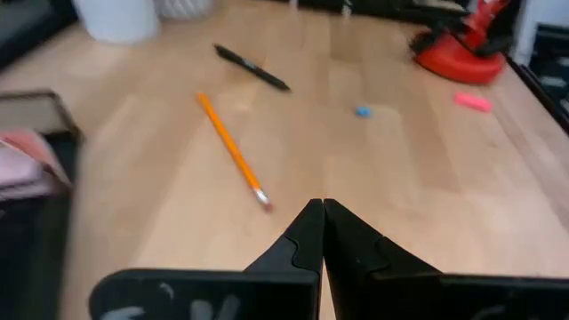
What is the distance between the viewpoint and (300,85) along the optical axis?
0.39m

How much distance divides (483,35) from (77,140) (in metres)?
0.58

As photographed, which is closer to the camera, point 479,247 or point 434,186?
point 479,247

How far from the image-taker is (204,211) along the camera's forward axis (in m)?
0.25

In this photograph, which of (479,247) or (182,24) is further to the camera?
(182,24)

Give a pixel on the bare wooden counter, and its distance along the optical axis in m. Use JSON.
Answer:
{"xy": [418, 178], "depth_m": 0.302}

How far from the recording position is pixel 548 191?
12.27 inches

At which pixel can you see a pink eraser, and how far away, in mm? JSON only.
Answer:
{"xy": [474, 101], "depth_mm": 411}

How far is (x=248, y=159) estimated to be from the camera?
0.29 meters

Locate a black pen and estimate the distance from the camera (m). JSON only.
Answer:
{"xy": [252, 68], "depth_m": 0.393}

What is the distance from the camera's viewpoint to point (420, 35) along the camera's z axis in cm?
46.5

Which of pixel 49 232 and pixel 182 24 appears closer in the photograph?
pixel 49 232

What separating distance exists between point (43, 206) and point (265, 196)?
162 millimetres

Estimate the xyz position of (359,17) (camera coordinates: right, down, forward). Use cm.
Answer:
(14.7, -29.6, 58.1)

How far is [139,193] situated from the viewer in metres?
0.25

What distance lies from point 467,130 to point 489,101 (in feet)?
0.32

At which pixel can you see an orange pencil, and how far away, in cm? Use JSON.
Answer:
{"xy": [233, 152], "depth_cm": 29.0}

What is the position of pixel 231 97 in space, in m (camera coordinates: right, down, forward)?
(-0.069, -0.081, 0.356)

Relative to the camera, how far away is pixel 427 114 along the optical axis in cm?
38.2

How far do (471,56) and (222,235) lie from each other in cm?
45.9

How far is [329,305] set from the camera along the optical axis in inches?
8.12
